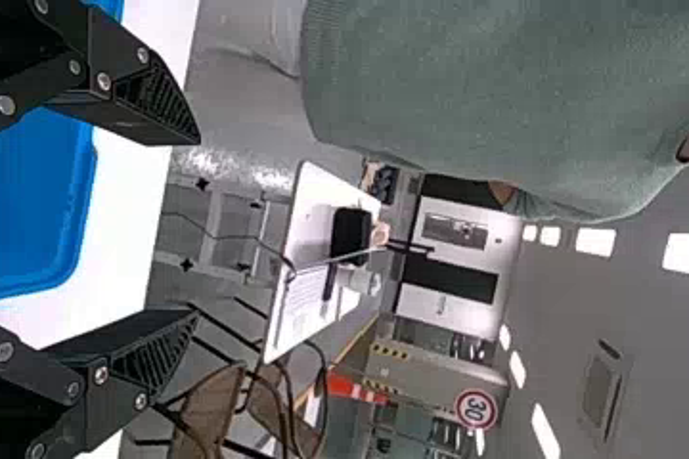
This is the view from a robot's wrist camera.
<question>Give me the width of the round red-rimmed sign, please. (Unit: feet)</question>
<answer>1.4 feet.</answer>
